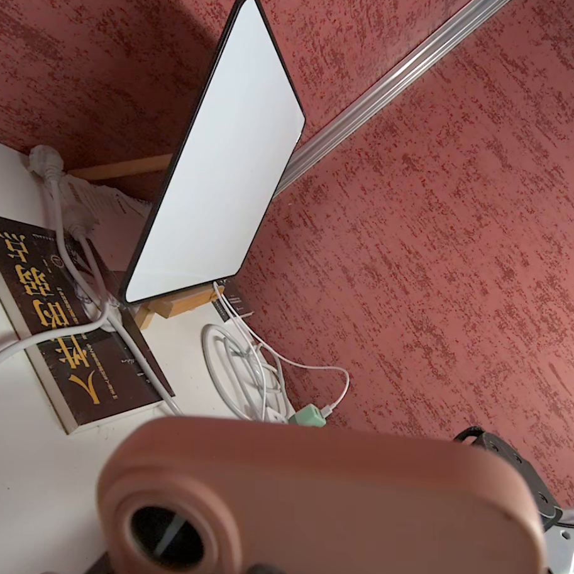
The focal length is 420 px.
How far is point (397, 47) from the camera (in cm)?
77.8
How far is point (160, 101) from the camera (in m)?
0.57
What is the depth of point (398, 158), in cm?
85.0
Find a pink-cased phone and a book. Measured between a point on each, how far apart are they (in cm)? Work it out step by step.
Pink-cased phone: at (309, 551), depth ≈ 6.3 cm
Book: at (91, 375), depth ≈ 38.3 cm
Offset across the image ≈ 19.9 cm
Depth offset = 38.3 - 6.3 = 32.0 cm
Total distance = sqrt(offset across the image^2 + depth offset^2) = sqrt(19.9^2 + 32.0^2) = 37.7 cm
